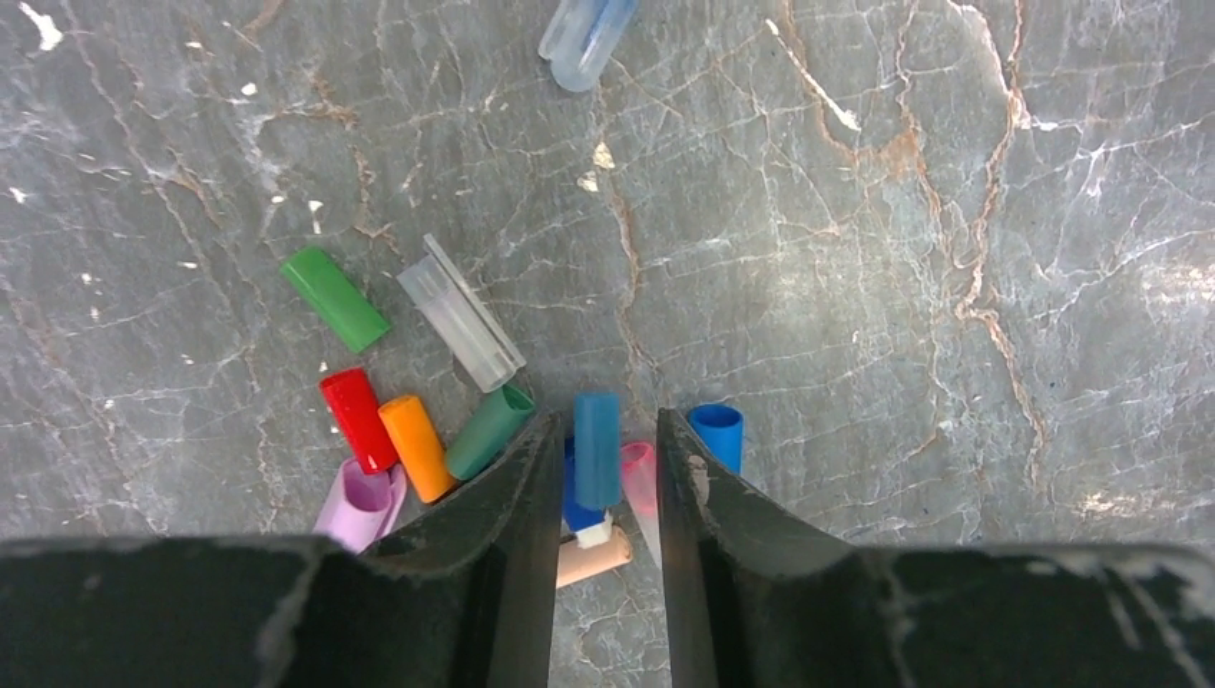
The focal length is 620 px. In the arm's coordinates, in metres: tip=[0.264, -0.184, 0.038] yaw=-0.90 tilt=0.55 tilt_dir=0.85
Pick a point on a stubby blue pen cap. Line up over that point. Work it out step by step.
Stubby blue pen cap: at (596, 407)
Spot straight below the gripper: (621, 376)
Gap right in the picture ≈ -0.006 m
Gap up in the picture ≈ -0.006 m
Picture right, in the arm's axes = (cos(yaw), sin(yaw)) = (cos(-0.90), sin(-0.90)) = (0.622, -0.783)
Picture up, in the arm's axes = (-sin(yaw), cos(yaw)) = (0.783, 0.622)
Move = gap right · picture right + gap up · picture up = -0.006 · (0.622, -0.783) + (-0.006) · (0.783, 0.622) = (-0.008, 0.001) m
Target = tip + move = (0.264, -0.184) + (-0.008, 0.001) = (0.256, -0.183) m
Distance to move = √((-0.008)² + 0.001²) = 0.008 m
Lined up before the move (within 0.02 m)? 0.008 < 0.02, so yes
